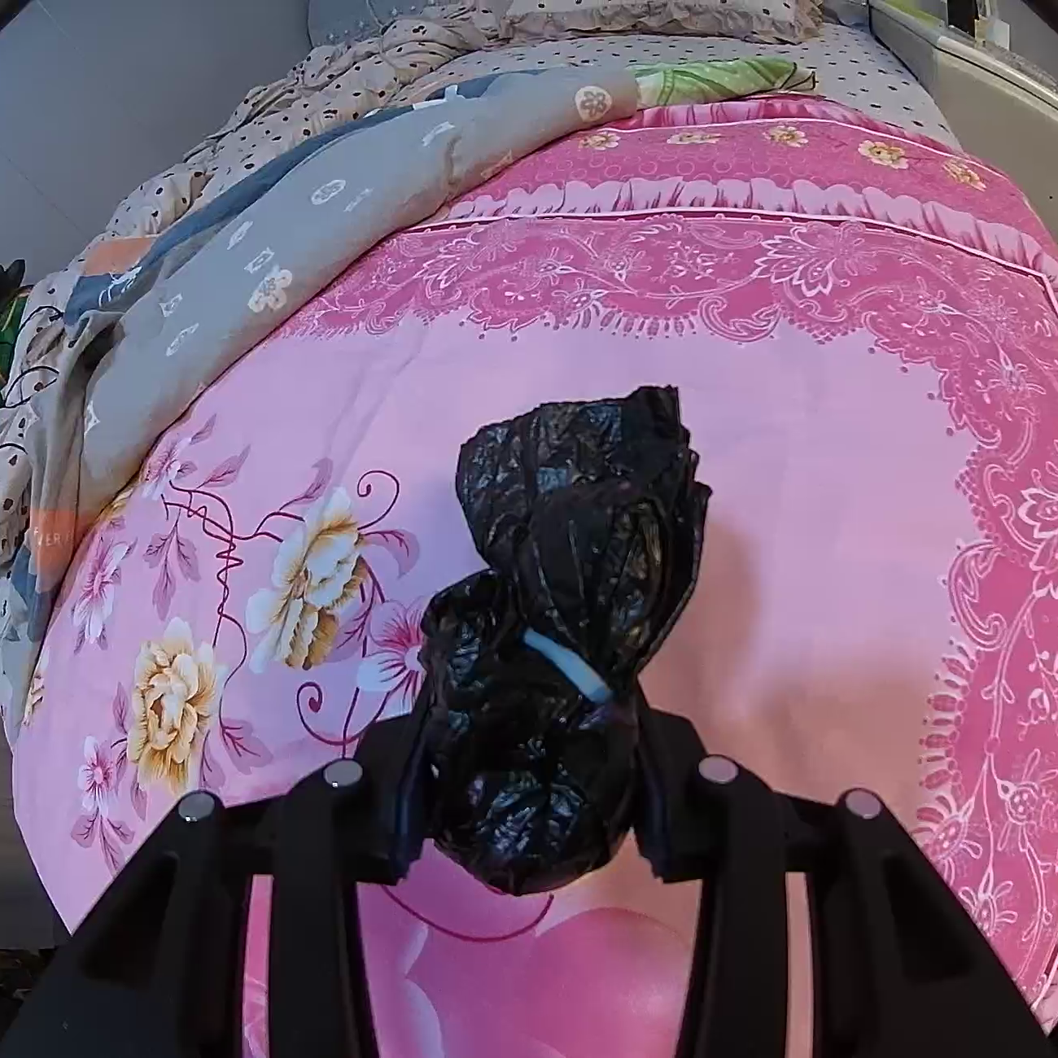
I need the width of the black plastic bag at column 583, row 501. No need to be exact. Tell me briefly.
Around 50 mm across.
Okay, the pink flowered bedspread at column 926, row 611 versus the black plastic bag at column 583, row 501: which one's closer to the camera? Tell me briefly.
Should be the black plastic bag.
How long would a straight line from the black plastic bag at column 583, row 501 to the pink flowered bedspread at column 926, row 611 be? No need to be exact. Tell me briefly.
Estimated: 151 mm.
